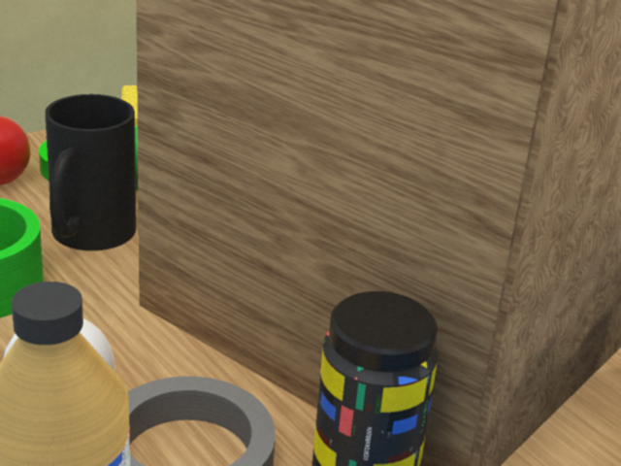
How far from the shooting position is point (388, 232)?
61.9cm

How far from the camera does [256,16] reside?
624 millimetres

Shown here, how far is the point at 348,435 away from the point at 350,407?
0.019m

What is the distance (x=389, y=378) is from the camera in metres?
0.575

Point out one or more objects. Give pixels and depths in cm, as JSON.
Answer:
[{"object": "jar", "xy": [375, 382], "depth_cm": 57.4}]

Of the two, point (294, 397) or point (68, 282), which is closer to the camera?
point (294, 397)

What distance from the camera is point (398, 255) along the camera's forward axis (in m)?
0.620

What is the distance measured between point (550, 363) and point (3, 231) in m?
0.414

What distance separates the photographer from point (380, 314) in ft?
1.951

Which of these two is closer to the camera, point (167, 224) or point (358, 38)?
point (358, 38)

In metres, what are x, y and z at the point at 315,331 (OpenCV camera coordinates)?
(0.003, 0.062, 0.688)

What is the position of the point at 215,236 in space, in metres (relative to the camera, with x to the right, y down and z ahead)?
(-0.062, 0.002, 0.716)

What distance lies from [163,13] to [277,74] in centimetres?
9.4

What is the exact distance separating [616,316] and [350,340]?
10.43 inches

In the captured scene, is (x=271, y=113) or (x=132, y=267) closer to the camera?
(x=271, y=113)

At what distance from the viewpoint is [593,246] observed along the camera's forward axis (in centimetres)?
66.1

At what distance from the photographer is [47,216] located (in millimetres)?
898

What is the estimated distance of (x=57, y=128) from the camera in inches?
31.95
